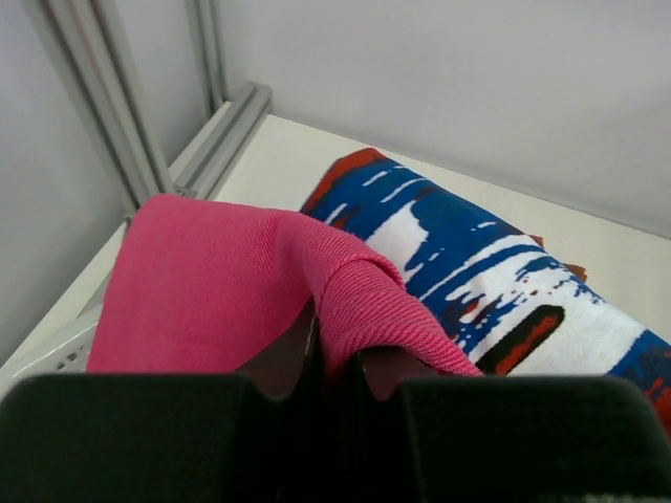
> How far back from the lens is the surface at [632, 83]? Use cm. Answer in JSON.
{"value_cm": 46.4}
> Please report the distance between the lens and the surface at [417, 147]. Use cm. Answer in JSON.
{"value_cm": 62.3}
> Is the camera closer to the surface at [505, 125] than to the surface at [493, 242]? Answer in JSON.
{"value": false}
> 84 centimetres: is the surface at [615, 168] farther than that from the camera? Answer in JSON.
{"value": false}
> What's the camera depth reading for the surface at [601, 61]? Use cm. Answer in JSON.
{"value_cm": 45.7}
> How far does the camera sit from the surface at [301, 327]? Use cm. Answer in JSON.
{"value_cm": 10.8}
